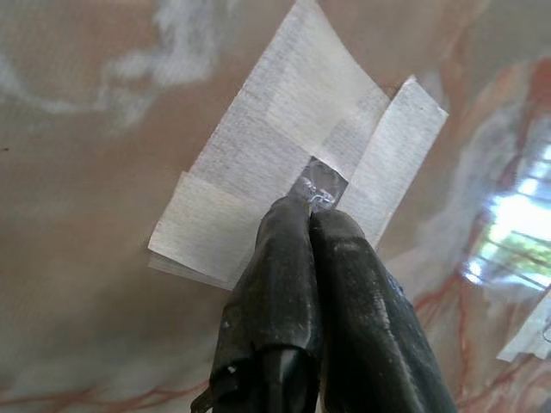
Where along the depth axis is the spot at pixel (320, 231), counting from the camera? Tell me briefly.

That's 3.4 inches.

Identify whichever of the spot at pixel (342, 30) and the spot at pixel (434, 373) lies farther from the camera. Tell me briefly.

It's the spot at pixel (342, 30).

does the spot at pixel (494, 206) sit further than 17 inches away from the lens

no

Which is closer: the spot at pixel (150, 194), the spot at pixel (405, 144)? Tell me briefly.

It looks like the spot at pixel (150, 194) is nearer.

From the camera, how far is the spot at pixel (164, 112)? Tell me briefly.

It's 3.5 inches away.

